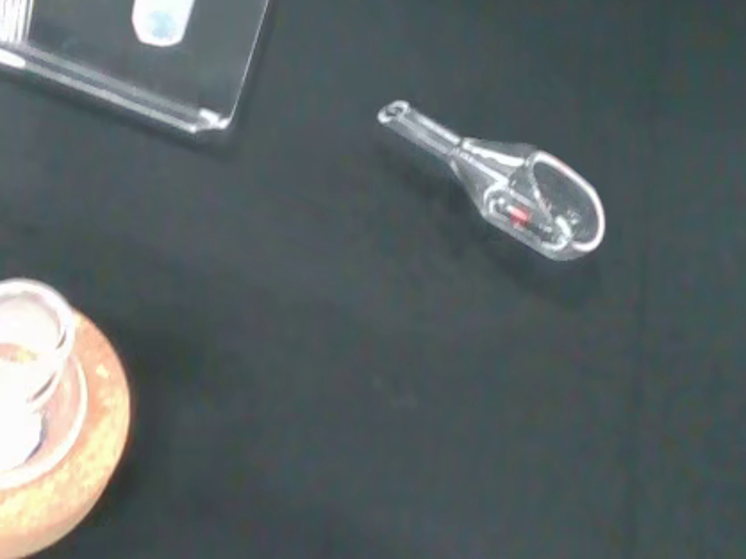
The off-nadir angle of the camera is 34°.
